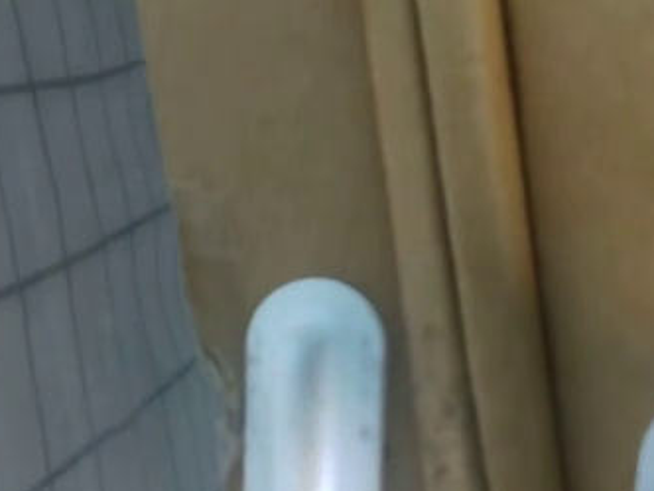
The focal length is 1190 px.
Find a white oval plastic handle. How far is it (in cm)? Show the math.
Position in the image: (314, 340)
Opposite edges: (244, 444), (380, 446)
Apparent size = sqrt((380 - 244)^2 + (446 - 444)^2) = 136 px
Actual size ≈ 1.7 cm
Depth = focal length * actual size / apparent size = 1190 * 1.7 / 136 = 14.9 cm
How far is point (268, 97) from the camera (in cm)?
14.0
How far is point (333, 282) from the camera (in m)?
0.141
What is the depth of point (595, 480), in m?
0.134
